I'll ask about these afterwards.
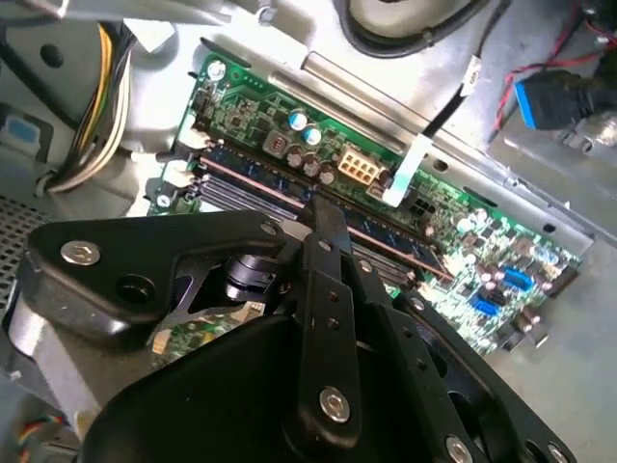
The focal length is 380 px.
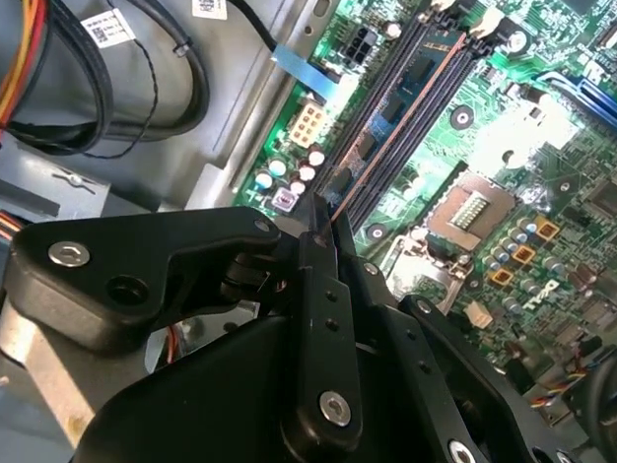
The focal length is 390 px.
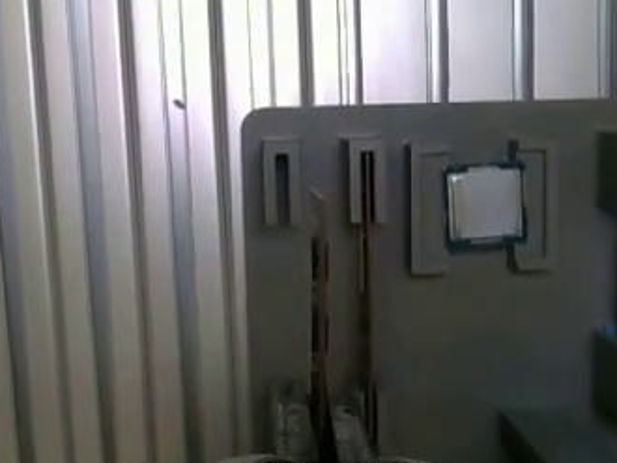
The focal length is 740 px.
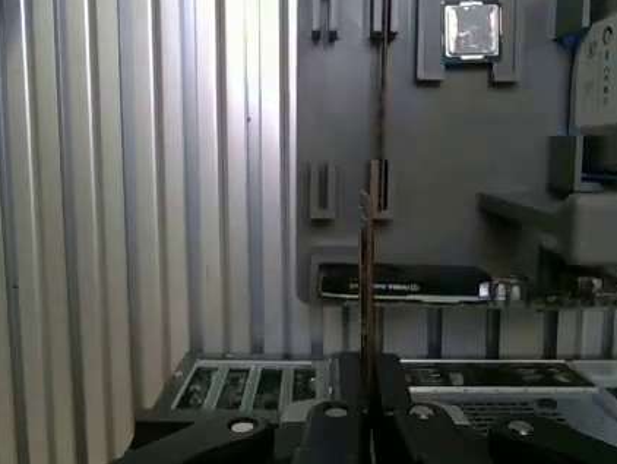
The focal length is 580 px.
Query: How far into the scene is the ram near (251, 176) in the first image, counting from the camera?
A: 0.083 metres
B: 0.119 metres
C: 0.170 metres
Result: C
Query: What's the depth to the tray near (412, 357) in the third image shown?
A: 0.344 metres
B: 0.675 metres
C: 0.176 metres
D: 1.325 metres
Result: A
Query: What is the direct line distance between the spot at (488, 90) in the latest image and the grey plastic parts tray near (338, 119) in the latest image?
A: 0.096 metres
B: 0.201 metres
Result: A
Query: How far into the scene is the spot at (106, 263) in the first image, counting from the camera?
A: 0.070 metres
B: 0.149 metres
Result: A
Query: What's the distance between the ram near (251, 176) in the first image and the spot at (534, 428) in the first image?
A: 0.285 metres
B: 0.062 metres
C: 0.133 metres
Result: C
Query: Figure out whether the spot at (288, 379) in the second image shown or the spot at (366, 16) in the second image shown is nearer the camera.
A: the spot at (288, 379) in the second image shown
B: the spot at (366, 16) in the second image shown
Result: A
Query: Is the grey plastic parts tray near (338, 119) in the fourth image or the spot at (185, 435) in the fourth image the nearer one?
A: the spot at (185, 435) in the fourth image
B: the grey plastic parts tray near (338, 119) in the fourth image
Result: A
